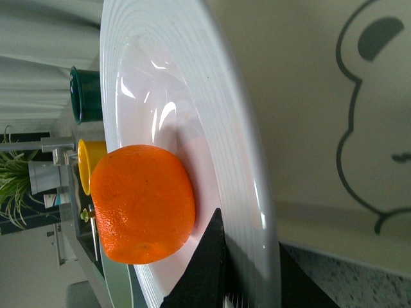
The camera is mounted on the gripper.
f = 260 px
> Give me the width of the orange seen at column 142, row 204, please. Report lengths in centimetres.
5.4 cm
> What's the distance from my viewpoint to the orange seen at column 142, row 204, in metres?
0.133 m
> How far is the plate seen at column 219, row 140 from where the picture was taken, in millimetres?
69 mm
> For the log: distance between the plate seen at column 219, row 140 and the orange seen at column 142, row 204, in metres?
0.079 m
